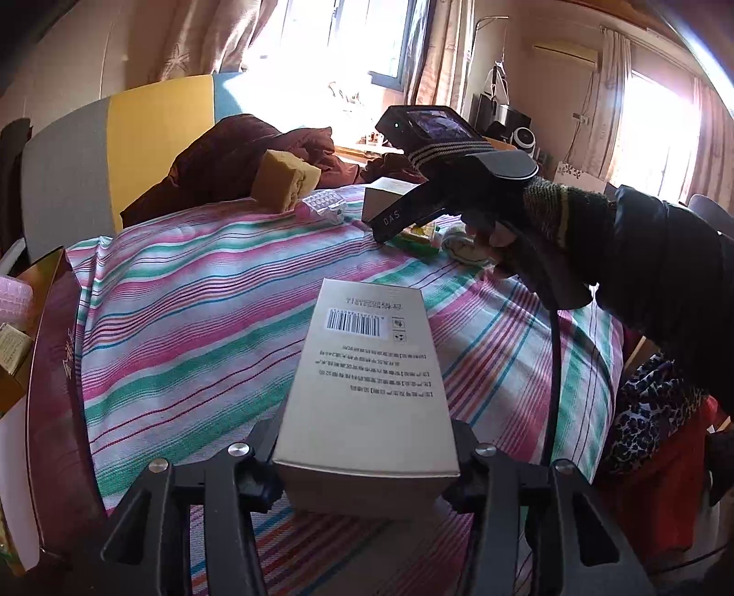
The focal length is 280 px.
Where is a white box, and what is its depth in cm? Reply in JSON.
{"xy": [365, 439], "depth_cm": 7.2}
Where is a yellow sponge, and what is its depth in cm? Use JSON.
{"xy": [284, 179], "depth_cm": 32.6}
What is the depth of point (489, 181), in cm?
14.2
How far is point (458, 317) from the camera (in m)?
0.215
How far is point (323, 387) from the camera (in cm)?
8.6
